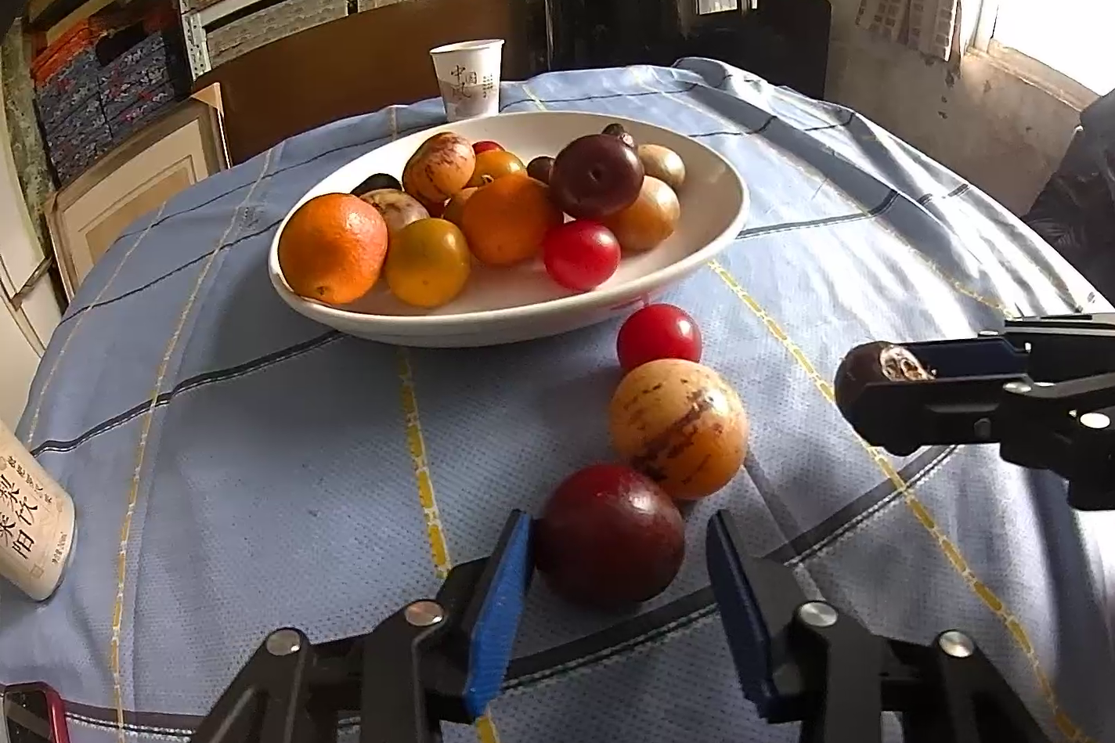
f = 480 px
(1) In this picture, how far from the camera is the nearby purple plum? I need it in cm. Leave out the unit.
Solution: 11.1
(2) Tell me the width of the nearby purple plum in the real world. I need it in cm. Leave out the unit.
Solution: 3.8
